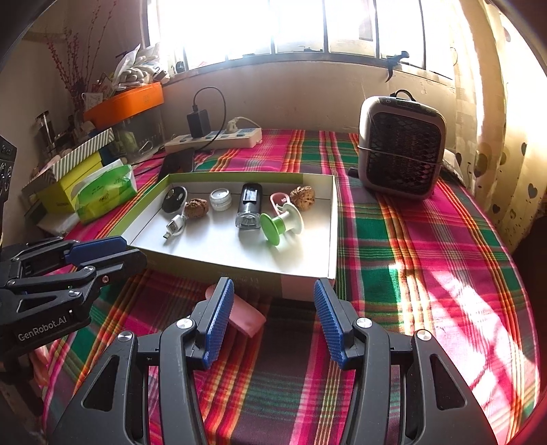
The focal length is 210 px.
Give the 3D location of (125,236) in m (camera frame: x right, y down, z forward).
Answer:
(-0.183, 0.008, 0.217)

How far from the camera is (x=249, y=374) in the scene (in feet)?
0.398

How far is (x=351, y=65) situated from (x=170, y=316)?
0.615 metres

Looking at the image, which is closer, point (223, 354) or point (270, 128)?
point (223, 354)

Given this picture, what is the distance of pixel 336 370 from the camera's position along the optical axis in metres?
0.118

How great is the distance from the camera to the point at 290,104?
0.500 meters

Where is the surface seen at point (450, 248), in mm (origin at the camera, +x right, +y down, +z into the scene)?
(208, 21, 180)

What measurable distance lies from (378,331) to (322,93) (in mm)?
565

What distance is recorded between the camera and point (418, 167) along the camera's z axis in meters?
0.208

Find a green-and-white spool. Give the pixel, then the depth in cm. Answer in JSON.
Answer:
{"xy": [280, 223], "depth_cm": 19.8}

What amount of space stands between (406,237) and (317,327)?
144mm

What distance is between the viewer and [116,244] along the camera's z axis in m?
0.143

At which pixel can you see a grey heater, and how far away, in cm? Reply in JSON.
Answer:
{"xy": [400, 147], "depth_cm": 20.9}

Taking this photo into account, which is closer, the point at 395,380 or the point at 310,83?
the point at 395,380

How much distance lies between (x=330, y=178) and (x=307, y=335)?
0.176 meters

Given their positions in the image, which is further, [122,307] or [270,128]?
[270,128]

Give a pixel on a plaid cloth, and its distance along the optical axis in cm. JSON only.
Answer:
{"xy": [427, 257], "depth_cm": 17.7}

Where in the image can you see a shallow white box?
(308, 274)

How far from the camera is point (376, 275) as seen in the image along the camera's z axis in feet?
0.560

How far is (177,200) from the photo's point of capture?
0.261 metres

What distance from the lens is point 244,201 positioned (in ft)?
0.757
